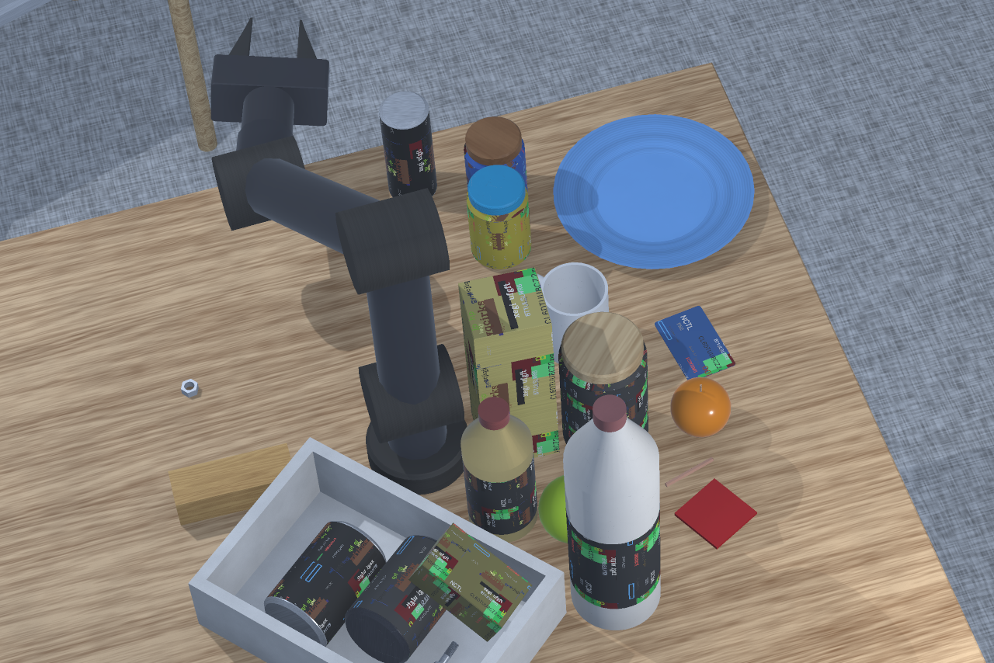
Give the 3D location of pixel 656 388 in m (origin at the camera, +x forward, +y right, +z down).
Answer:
(2.892, 0.164, 0.059)

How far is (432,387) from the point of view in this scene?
2732mm

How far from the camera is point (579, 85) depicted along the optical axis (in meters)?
4.090

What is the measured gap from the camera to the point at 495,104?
13.377 ft

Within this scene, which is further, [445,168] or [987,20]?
[987,20]

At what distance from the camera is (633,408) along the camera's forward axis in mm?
2771

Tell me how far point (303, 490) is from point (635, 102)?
63.5cm

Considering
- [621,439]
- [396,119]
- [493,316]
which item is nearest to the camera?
[621,439]

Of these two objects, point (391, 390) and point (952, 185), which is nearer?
point (391, 390)

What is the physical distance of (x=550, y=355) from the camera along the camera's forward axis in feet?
8.913

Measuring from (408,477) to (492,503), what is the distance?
11.1 centimetres

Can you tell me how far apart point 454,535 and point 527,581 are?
0.272 ft

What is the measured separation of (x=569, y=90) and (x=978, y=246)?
0.641 m

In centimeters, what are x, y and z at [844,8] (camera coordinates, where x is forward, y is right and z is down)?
(415.5, 51.5, -47.9)

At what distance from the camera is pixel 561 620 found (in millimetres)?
2732

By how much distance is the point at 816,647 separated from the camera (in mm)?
2700

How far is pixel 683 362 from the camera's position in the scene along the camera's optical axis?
114.56 inches
